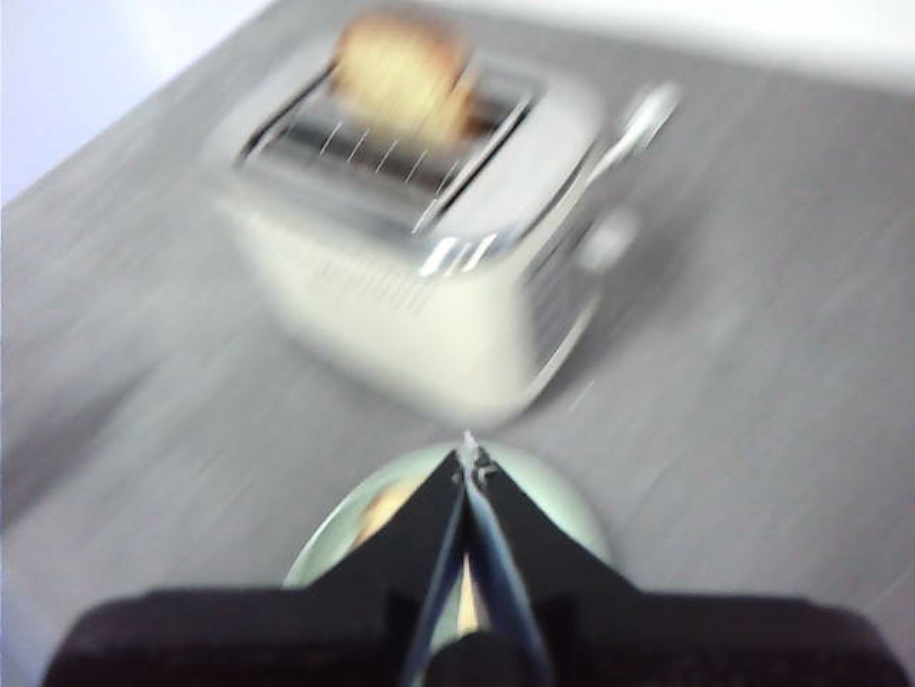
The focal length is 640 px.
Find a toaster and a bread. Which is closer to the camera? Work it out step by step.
Toaster: pixel (439, 272), depth ≈ 34.8 cm
Bread: pixel (402, 79), depth ≈ 39.8 cm
Depths: 34.8 < 39.8
Closer: toaster
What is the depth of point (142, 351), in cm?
59.0
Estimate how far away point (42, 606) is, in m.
0.456
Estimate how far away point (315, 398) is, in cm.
52.7
